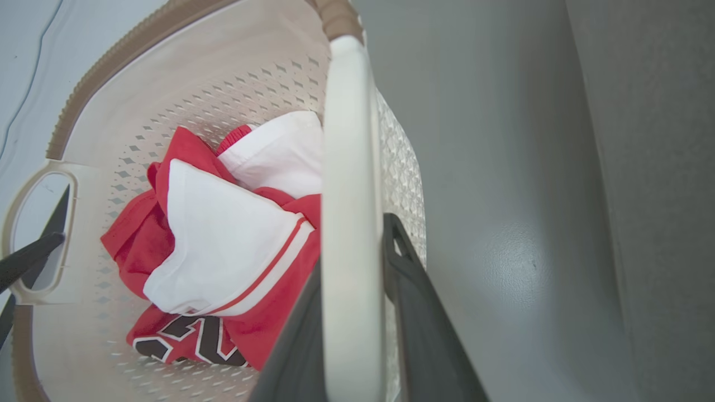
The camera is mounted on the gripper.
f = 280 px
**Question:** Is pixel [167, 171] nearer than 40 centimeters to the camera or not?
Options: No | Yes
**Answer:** Yes

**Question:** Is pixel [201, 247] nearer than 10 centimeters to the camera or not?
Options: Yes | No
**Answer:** No

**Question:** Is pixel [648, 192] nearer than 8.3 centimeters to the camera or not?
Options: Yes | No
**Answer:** No

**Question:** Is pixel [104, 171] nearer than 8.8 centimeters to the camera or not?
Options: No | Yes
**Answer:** No

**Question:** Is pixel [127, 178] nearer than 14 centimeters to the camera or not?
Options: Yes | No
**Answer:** No

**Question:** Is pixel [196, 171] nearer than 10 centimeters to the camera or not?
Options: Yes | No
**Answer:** No

